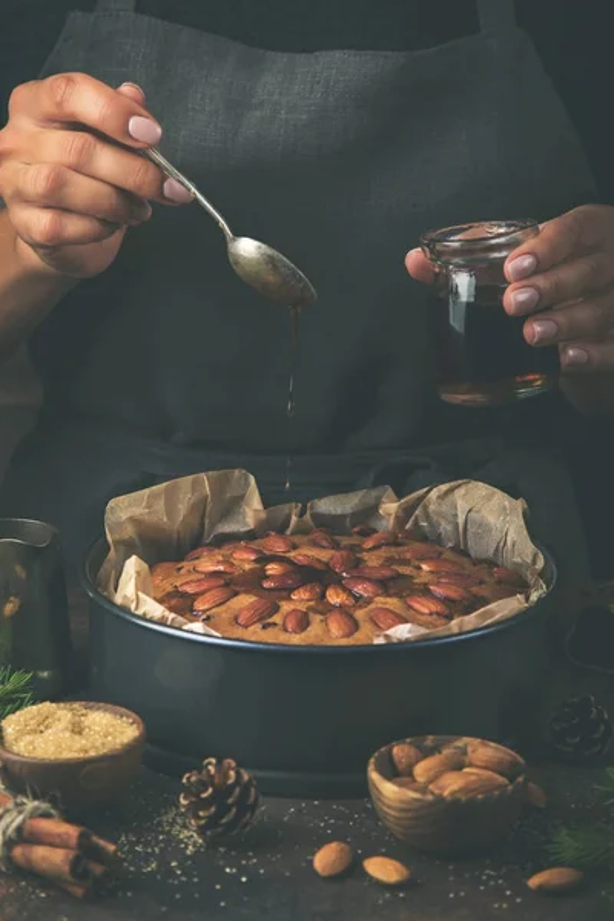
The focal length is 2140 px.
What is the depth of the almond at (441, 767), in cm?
96.1
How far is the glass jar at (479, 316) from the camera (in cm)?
109.1
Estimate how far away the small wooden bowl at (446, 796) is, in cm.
94.4
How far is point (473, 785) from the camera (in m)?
0.947
